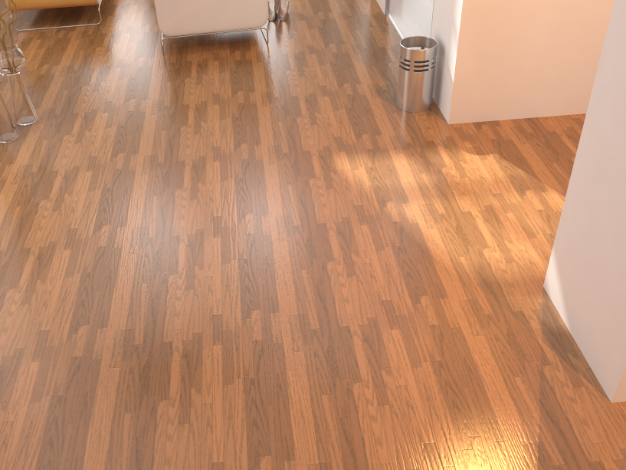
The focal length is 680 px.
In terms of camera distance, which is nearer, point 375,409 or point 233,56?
point 375,409

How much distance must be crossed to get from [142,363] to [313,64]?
3.26m

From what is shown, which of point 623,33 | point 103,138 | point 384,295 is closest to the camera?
point 623,33

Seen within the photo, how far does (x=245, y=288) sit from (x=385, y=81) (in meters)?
2.49

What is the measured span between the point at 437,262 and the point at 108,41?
13.1ft

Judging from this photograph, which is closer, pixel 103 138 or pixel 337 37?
pixel 103 138

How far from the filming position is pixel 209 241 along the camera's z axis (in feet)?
11.9

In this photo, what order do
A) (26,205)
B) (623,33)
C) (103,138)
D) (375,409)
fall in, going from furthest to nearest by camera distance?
(103,138) → (26,205) → (375,409) → (623,33)

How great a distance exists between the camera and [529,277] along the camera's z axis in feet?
11.0

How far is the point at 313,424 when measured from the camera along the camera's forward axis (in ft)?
8.74

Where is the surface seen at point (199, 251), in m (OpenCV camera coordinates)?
(-0.60, 0.08, 3.55)

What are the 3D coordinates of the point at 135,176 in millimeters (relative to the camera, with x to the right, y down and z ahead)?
(-1098, -360, 4154)

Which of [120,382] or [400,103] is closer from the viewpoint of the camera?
[120,382]

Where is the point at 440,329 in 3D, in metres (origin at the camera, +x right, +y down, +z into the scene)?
(0.57, 0.42, 3.07)

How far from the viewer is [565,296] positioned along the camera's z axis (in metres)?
3.06

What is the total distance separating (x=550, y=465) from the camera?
2.51 meters

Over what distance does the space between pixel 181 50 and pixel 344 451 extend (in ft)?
13.7

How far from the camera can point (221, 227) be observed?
372cm

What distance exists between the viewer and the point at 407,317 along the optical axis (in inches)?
123

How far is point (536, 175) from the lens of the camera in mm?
4075

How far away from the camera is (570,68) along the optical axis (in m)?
4.46

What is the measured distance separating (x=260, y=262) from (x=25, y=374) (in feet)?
4.01

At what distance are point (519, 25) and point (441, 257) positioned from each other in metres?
1.71
